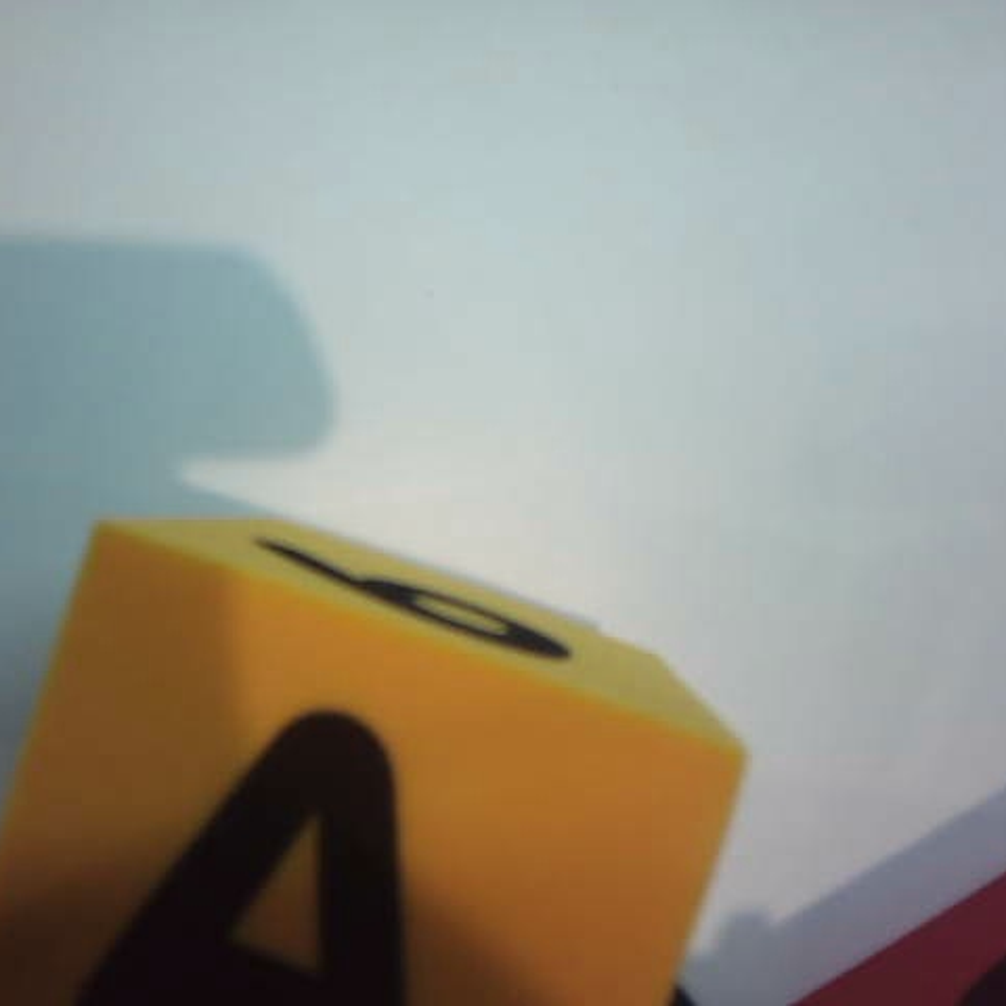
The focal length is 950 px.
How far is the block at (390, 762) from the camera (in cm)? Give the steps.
True size: about 5.1 cm
Opposite edges: (19, 762), (740, 762)
Apparent size = 740 - 19 = 721 px
Distance from the camera = focal length * true size / apparent size = 950 * 5.1 / 721 = 6.7 cm
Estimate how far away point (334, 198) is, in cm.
12.2
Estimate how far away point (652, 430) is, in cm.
12.7
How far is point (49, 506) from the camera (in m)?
0.12
